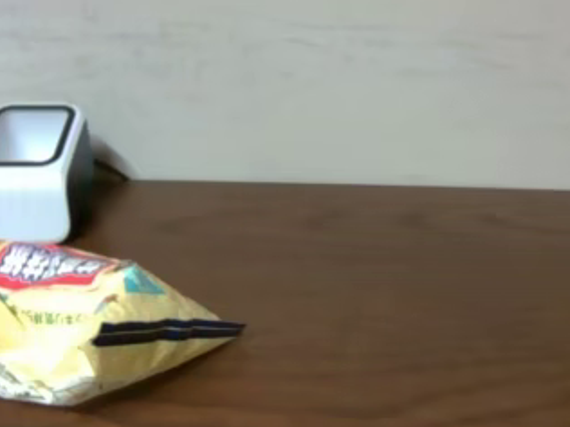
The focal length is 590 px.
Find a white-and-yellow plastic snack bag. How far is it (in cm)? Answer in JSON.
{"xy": [47, 323], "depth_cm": 32.6}
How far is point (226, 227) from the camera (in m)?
0.531
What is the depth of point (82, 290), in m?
0.331
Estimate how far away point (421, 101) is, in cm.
56.9
